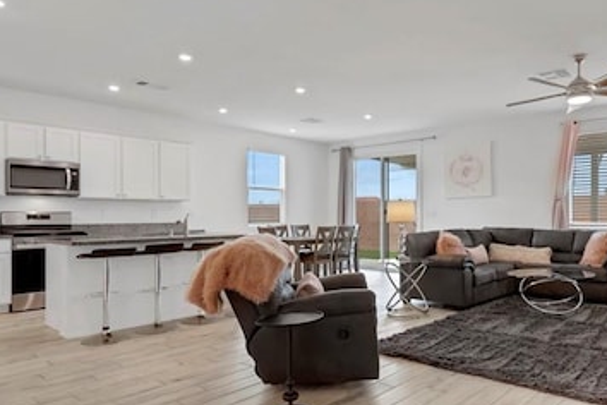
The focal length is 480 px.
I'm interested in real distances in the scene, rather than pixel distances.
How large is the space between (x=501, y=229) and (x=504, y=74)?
2775 millimetres

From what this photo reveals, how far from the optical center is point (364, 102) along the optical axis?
259 inches

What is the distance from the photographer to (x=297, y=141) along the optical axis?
9939 millimetres

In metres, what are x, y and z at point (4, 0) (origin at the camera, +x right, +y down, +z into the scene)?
(-2.10, -1.45, 3.90)

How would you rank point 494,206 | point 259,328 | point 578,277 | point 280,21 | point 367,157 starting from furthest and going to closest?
point 367,157 → point 494,206 → point 578,277 → point 280,21 → point 259,328

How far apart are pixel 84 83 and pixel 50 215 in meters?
1.83

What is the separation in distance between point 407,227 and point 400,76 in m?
4.55

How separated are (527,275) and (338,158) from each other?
5438mm

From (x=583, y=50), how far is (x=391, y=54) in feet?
5.95

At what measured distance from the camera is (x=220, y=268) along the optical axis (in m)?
2.92

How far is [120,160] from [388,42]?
4511 millimetres

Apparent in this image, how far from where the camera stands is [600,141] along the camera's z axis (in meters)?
6.43

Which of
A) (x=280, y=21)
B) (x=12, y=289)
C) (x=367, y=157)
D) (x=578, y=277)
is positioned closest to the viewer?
(x=280, y=21)

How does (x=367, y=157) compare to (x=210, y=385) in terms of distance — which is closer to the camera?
(x=210, y=385)

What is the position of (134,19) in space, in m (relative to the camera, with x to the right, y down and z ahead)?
(-1.30, -1.46, 4.12)

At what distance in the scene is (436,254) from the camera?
588 centimetres

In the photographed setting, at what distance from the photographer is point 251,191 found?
9158 mm

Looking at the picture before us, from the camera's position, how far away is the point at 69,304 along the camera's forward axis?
4.87 m

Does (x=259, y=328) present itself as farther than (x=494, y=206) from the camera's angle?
No

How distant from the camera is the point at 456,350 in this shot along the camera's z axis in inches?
148

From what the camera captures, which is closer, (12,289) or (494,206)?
(12,289)

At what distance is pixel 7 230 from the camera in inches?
256

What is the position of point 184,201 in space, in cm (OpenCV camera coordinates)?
(-182, -1, 811)
